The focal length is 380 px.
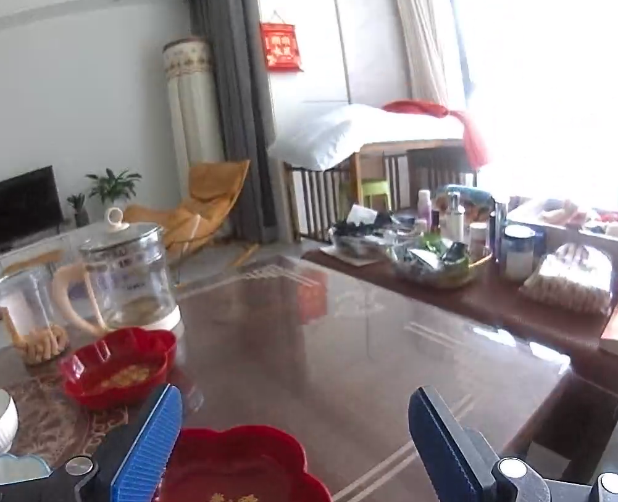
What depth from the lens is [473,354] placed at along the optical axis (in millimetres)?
459

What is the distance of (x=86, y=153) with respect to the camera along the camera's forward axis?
2605 millimetres

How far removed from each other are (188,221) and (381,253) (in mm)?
1294

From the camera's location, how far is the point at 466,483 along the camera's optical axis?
0.232ft

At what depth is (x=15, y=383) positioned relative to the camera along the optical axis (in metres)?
0.467

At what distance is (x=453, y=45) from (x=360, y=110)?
4.833 feet

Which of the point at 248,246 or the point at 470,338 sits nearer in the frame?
the point at 470,338

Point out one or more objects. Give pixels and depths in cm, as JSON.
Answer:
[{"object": "table", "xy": [357, 349], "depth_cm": 51.1}]

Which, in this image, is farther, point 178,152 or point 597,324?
point 178,152

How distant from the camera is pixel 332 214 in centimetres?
258.7

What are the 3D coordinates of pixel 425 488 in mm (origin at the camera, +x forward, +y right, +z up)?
(275, 105, -204)

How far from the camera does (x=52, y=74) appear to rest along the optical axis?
91.58 inches

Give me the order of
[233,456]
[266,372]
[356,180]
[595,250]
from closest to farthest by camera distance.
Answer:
[233,456], [266,372], [595,250], [356,180]

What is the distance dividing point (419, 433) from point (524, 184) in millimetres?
3287

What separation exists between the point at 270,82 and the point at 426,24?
5.201ft

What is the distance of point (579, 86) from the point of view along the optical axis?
2.154 m

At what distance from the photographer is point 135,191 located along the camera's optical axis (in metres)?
2.879

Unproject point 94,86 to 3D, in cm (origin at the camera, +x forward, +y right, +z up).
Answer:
(254.8, -171.2, 139.7)
